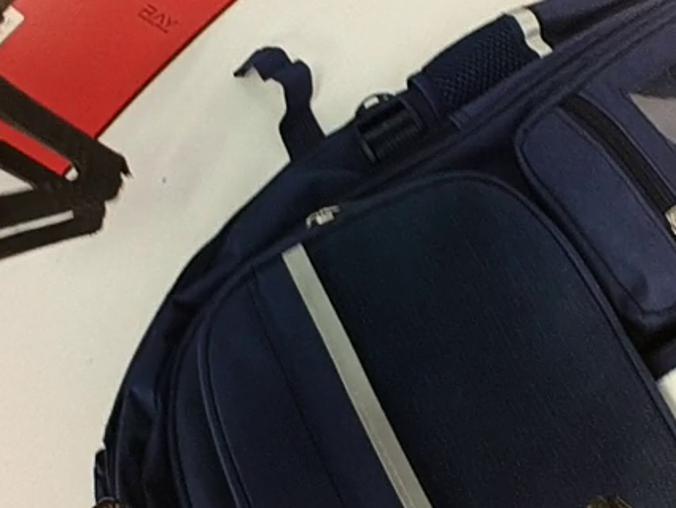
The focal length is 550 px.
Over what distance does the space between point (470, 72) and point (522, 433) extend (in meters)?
0.175

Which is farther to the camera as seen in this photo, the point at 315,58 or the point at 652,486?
the point at 315,58

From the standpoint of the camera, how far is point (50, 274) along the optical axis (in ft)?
1.051

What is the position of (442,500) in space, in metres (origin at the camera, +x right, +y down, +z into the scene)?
(0.037, 0.088, 0.179)

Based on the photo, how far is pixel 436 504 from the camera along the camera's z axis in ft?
0.587

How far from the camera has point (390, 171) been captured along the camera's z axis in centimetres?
25.1

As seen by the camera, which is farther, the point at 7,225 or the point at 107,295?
the point at 107,295

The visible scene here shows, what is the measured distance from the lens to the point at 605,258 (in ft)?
0.675

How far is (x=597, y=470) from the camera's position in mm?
177

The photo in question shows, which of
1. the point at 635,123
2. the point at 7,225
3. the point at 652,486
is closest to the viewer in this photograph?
the point at 7,225

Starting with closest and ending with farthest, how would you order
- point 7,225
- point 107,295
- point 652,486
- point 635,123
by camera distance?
point 7,225 < point 652,486 < point 635,123 < point 107,295

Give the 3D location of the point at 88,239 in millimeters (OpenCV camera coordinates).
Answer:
(-158, -9, 324)

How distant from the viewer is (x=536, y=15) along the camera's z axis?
26.1 cm

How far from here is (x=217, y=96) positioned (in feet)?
1.130

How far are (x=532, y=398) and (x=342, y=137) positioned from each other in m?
0.157

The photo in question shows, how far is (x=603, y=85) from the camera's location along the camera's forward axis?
227 millimetres

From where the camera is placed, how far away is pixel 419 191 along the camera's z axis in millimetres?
227

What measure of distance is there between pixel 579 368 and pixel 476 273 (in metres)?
0.056

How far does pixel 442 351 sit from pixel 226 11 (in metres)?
0.302

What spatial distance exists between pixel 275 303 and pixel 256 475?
0.067 m

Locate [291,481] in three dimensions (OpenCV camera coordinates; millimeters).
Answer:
(-17, 82, 187)

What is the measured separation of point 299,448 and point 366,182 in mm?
125
